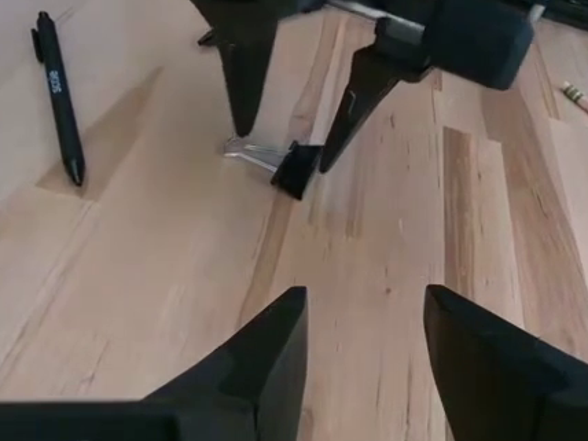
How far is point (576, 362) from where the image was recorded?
0.063 meters

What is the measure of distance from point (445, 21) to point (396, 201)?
10.6 cm

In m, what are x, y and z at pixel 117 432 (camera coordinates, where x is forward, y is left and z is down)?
(0.036, 0.014, 0.017)

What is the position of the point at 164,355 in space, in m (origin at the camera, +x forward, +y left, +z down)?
(0.186, 0.053, 0.055)

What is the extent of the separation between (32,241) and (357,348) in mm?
154

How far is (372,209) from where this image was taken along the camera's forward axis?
25.0 cm

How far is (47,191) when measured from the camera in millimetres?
225

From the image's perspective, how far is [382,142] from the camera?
285mm

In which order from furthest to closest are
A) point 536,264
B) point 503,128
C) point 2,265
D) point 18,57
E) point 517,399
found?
1. point 503,128
2. point 18,57
3. point 536,264
4. point 2,265
5. point 517,399

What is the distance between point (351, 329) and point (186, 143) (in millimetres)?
139

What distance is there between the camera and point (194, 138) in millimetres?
262

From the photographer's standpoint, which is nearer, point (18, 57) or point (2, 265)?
point (2, 265)

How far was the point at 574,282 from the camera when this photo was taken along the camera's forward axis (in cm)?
23.9

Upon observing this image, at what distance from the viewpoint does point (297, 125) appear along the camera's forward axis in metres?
0.281

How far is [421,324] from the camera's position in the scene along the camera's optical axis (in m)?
0.211

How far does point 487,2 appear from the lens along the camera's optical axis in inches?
6.71

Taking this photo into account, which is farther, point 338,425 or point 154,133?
point 154,133

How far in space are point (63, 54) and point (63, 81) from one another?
0.115ft

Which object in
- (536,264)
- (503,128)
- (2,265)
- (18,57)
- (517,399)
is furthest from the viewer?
(503,128)

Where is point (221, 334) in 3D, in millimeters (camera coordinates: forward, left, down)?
(195, 31, 49)

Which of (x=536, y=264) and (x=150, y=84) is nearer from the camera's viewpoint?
(x=536, y=264)

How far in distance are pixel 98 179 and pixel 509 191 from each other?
24.1cm

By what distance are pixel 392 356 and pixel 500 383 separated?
139 mm
